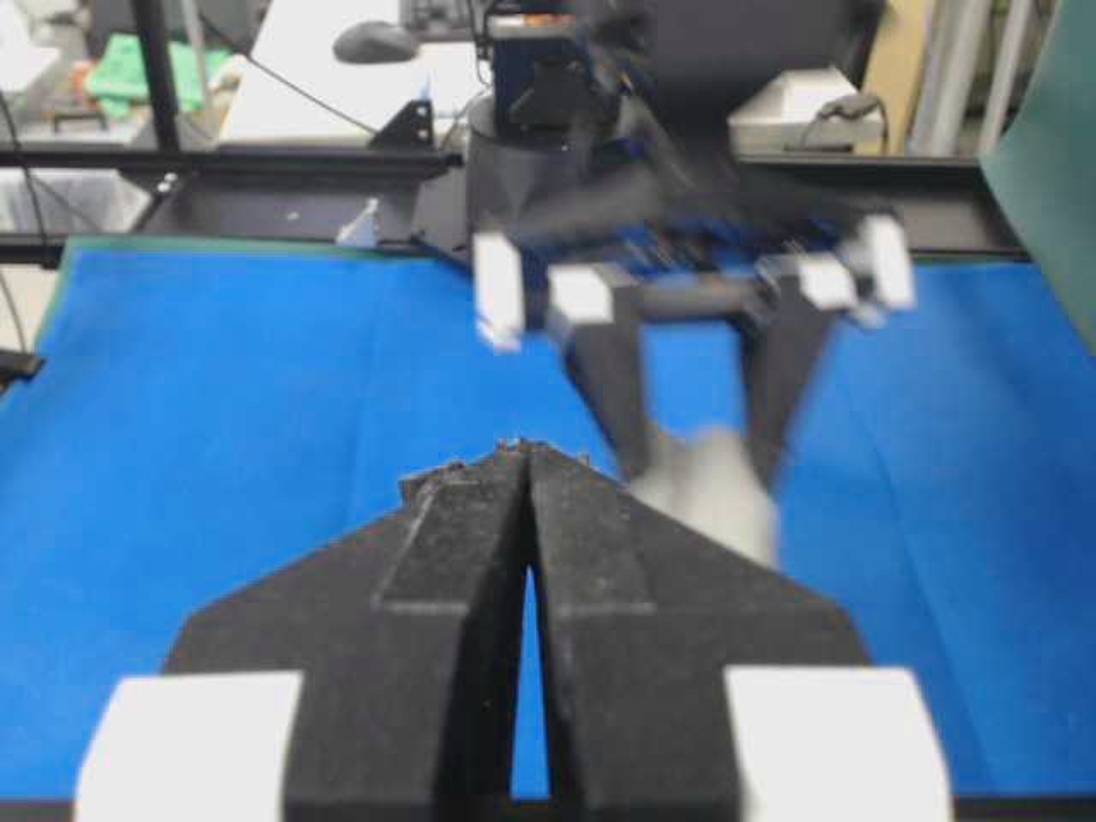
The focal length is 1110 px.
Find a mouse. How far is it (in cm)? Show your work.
Pixel: (374, 41)
Opposite edges: (336, 41), (416, 41)
Size in the image = 416 - 336 = 80 px
Real size ~ 9.1 cm
Depth = focal length * real size / size in the image = 1110 * 9.1 / 80 = 126.3 cm
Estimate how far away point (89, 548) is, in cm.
54.0
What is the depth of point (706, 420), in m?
0.64
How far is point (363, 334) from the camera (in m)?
0.70
